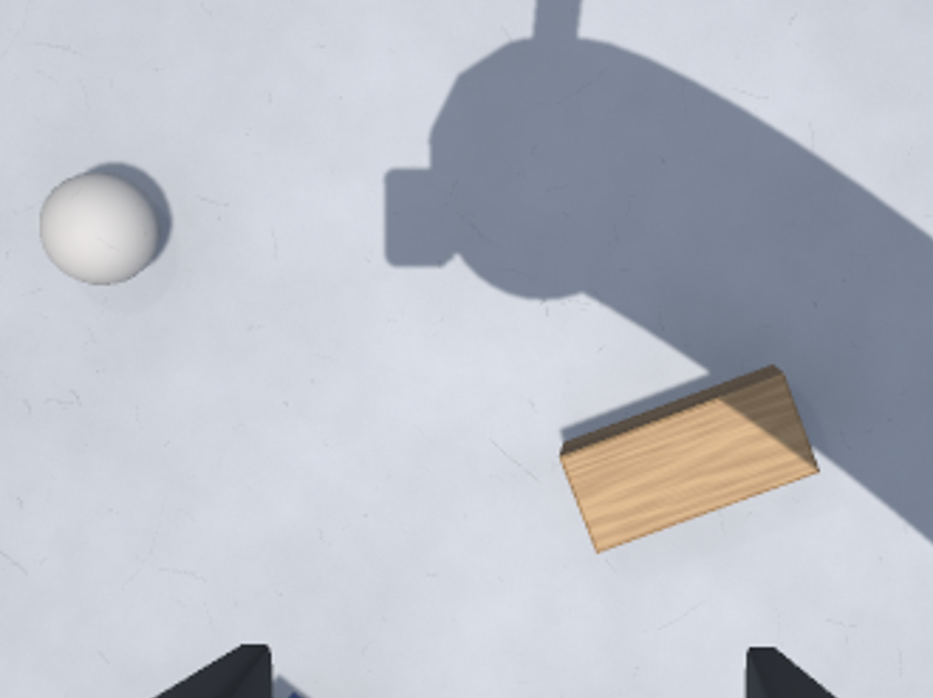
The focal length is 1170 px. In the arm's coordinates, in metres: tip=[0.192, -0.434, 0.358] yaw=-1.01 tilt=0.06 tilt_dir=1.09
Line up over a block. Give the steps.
Block: at (688, 459)
Going straight down, the gripper lands at: (582, 389)
Error right in the picture ≈ 0.041 m
Error up in the picture ≈ -0.021 m
Picture right, in the arm's axes = (cos(yaw), sin(yaw)) = (cos(-1.01), sin(-1.01)) = (0.532, -0.847)
Picture up, in the arm's axes = (-sin(yaw), cos(yaw)) = (0.847, 0.532)
Move = error right * picture right + error up * picture up = 0.041 * (0.532, -0.847) + (-0.021) * (0.847, 0.532) = (0.004, -0.046) m
Target = tip + move = (0.192, -0.434) + (0.004, -0.046) = (0.196, -0.480) m
Length of the move = sqrt(0.004^2 + (-0.046)^2) = 0.046 m
Already lined up (within 0.02 m)? 0.046 >= 0.02, so no
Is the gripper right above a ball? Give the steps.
Ball: at (100, 227)
Going straight down, the gripper lands at: (582, 389)
Error right in the picture ≈ -0.174 m
Error up in the picture ≈ 0.063 m
Picture right, in the arm's axes = (cos(yaw), sin(yaw)) = (cos(-1.01), sin(-1.01)) = (0.532, -0.847)
Picture up, in the arm's axes = (-sin(yaw), cos(yaw)) = (0.847, 0.532)
Move = error right * picture right + error up * picture up = -0.174 * (0.532, -0.847) + 0.063 * (0.847, 0.532) = (-0.039, 0.181) m
Target = tip + move = (0.192, -0.434) + (-0.039, 0.181) = (0.153, -0.253) m
Length of the move = sqrt((-0.039)^2 + 0.181^2) = 0.185 m
Lined up (within 0.02 m)? 0.185 >= 0.02, so no
